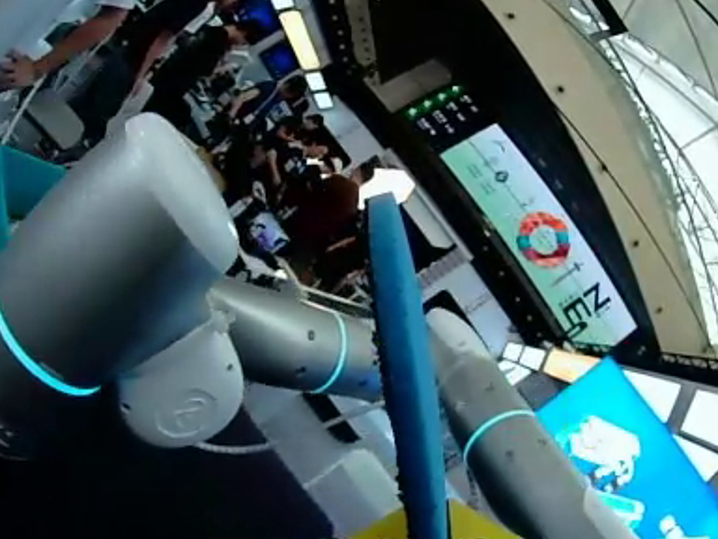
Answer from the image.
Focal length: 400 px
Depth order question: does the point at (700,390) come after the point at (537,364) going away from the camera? no
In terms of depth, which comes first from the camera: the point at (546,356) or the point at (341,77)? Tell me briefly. Pretty sure it's the point at (546,356).
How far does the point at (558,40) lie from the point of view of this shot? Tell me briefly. The point at (558,40) sits about 5.0 meters away.
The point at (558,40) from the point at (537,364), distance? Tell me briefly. Estimated: 5.6 meters.
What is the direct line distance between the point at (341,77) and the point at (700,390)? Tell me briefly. About 8.5 meters, straight-line.
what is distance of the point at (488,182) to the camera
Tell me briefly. It's about 6.8 meters away.
